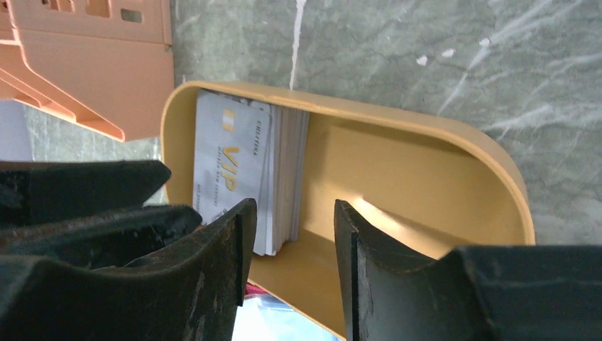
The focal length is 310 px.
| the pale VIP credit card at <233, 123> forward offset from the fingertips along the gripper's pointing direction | 4.0cm |
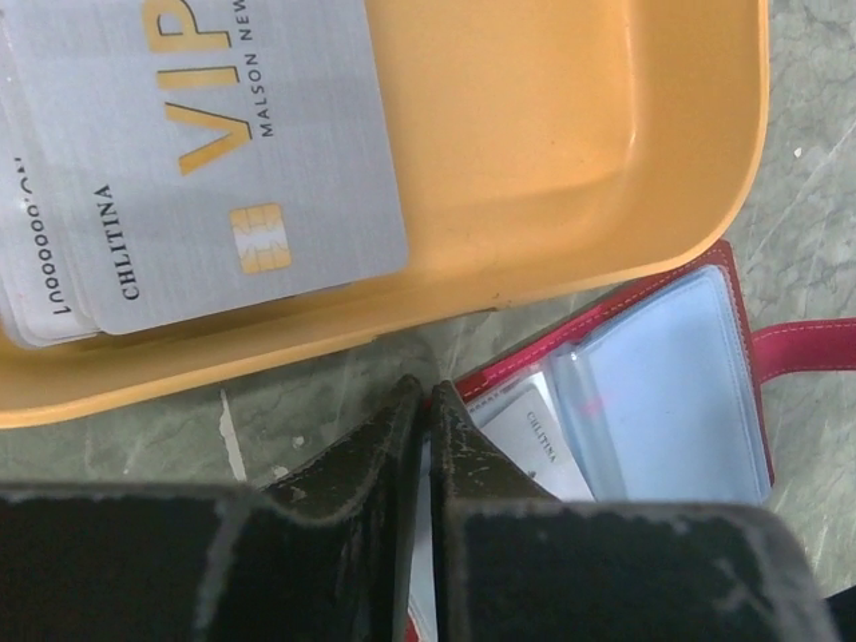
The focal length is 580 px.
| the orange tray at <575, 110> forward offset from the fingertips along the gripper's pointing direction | 6.5cm |
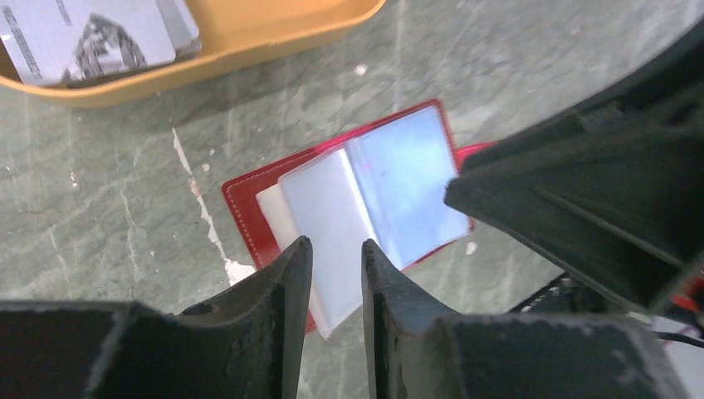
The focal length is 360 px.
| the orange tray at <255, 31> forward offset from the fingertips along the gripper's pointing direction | 11.2cm |
